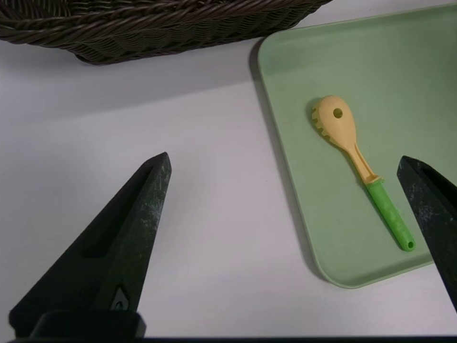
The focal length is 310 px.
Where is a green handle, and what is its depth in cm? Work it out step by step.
Position in the image: (379, 196)
Edges: (373, 181), (409, 250)
Apparent size = sqrt((409 - 373)**2 + (250 - 181)**2) = 78 px
Physical size ~ 7.4 cm
Depth = focal length * physical size / apparent size = 310 * 7.4 / 78 = 29.4 cm
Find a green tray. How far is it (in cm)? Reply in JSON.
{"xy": [394, 61], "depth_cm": 34.5}
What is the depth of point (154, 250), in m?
0.28
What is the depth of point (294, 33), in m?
0.33
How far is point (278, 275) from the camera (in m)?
0.28
